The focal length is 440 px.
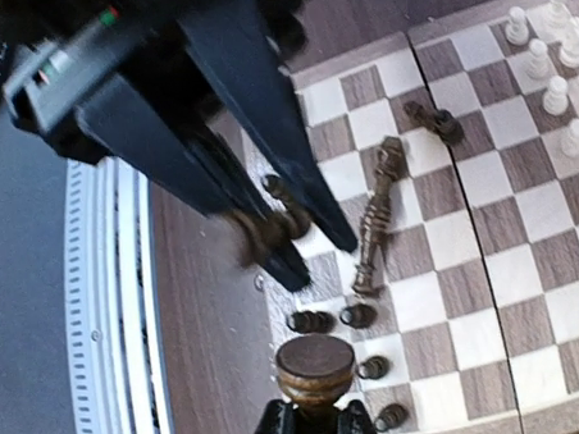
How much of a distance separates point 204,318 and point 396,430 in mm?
174

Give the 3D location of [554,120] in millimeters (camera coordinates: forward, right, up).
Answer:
(232, 164, 58)

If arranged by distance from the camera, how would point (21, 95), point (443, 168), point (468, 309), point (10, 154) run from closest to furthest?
point (21, 95) < point (468, 309) < point (443, 168) < point (10, 154)

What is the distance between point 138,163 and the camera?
10.7cm

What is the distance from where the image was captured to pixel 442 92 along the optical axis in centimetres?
26.9

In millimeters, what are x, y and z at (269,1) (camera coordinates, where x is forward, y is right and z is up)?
(136, -7, 73)

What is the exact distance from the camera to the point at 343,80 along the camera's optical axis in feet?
0.999

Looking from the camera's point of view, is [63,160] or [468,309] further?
[63,160]

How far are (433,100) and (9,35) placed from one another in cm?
25.7

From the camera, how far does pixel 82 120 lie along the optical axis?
105 millimetres

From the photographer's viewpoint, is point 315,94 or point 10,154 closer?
point 315,94

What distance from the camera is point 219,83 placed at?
104 mm

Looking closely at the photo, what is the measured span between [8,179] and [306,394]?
618 mm

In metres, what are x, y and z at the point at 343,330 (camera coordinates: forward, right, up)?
(0.263, 0.033, -0.071)

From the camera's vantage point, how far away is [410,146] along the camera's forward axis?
0.888 feet

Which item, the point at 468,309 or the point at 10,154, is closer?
the point at 468,309

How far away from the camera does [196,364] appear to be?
33.2 centimetres

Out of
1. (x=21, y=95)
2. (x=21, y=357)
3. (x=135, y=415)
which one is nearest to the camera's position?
(x=21, y=95)

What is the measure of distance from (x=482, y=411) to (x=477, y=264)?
8.6cm

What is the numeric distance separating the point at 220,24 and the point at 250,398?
275 millimetres

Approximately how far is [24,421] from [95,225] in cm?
25.9

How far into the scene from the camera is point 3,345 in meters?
0.457

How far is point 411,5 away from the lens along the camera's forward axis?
12.74 inches
